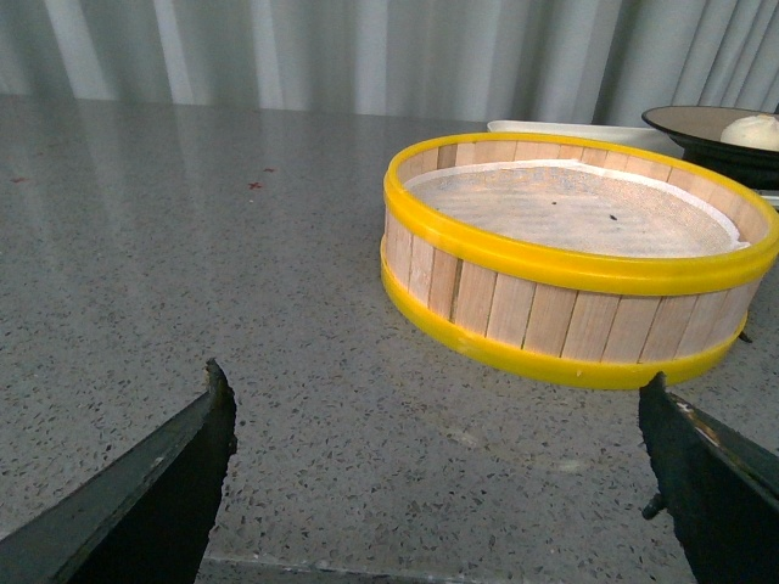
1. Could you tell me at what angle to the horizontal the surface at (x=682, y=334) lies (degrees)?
89 degrees.
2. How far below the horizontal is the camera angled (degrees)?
31 degrees.
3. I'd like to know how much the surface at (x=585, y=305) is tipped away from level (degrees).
90 degrees.
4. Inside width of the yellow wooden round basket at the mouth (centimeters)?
21 cm.
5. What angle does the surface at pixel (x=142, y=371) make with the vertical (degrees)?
90 degrees.
